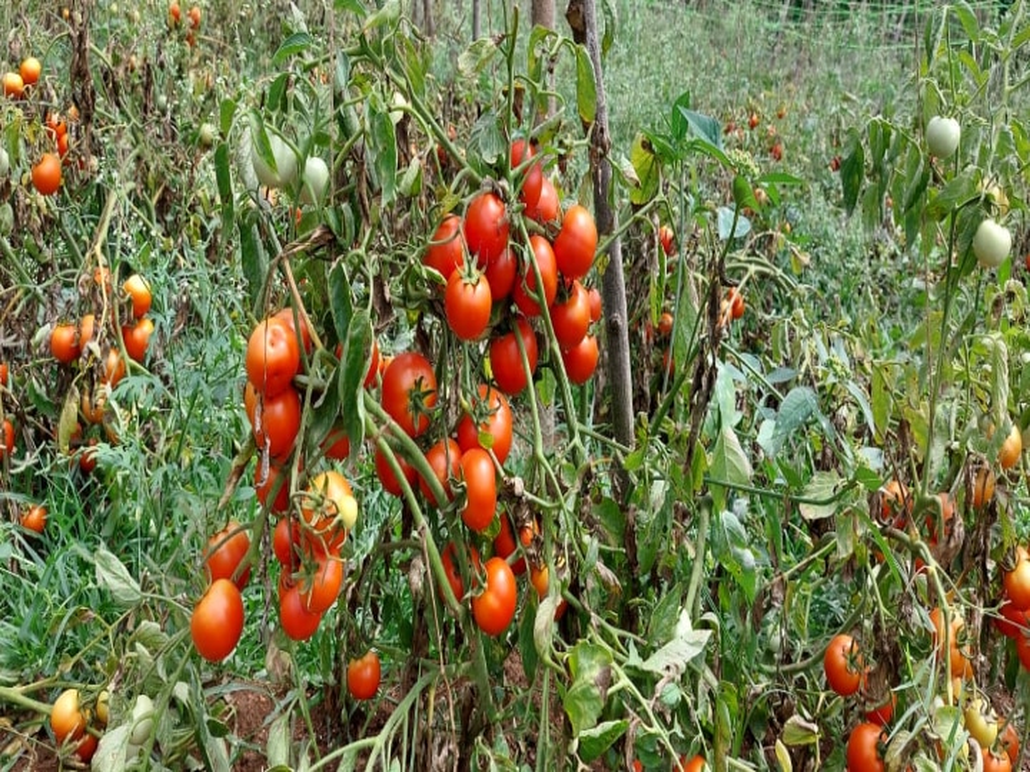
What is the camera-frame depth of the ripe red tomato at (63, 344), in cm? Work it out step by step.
Edges: (64, 323), (64, 364)
Actual size parallel to the image plane: about 8.0 cm
Size in pixels = 364 - 323 = 41 px
Focal length: about 990 px
Distance = focal length * actual size / size in pixels = 990 * 8.0 / 41 = 193.2 cm
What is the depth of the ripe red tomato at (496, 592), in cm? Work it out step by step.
Edges: (506, 561), (481, 631)
Actual size parallel to the image plane: about 7.6 cm
Size in pixels = sqrt((506 - 481)^2 + (631 - 561)^2) = 74 px
Distance = focal length * actual size / size in pixels = 990 * 7.6 / 74 = 101.7 cm
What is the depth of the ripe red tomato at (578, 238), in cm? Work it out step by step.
Edges: (589, 211), (564, 277)
Actual size parallel to the image plane: about 7.4 cm
Size in pixels = sqrt((589 - 564)^2 + (277 - 211)^2) = 71 px
Distance = focal length * actual size / size in pixels = 990 * 7.4 / 71 = 103.2 cm
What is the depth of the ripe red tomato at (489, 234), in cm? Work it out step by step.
Edges: (480, 193), (493, 262)
Actual size parallel to the image plane: about 6.9 cm
Size in pixels = sqrt((493 - 480)^2 + (262 - 193)^2) = 70 px
Distance = focal length * actual size / size in pixels = 990 * 6.9 / 70 = 97.6 cm
